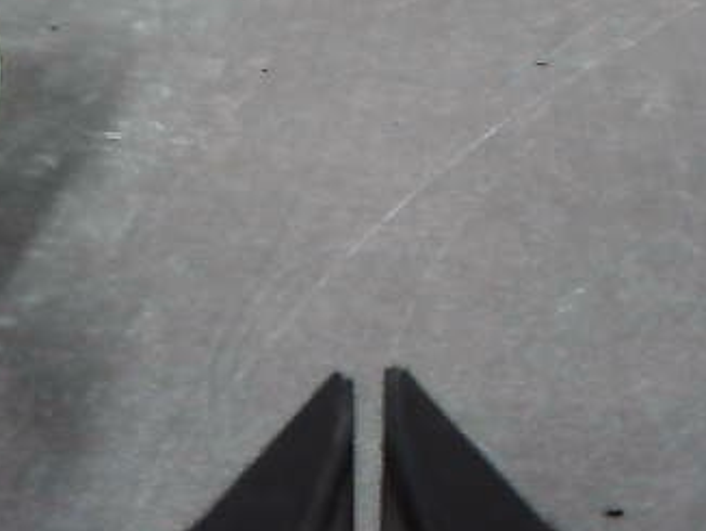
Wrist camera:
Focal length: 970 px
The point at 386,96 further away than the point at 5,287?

yes

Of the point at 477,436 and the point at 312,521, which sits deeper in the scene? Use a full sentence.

Of the point at 477,436 and the point at 312,521, the one sitting further away is the point at 477,436.

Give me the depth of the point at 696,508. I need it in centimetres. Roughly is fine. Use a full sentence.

Relative to the camera, the point at 696,508 sits at a depth of 26 cm.

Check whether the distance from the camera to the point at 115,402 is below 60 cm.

yes

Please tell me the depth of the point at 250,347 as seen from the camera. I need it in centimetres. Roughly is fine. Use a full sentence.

The point at 250,347 has a depth from the camera of 29 cm.

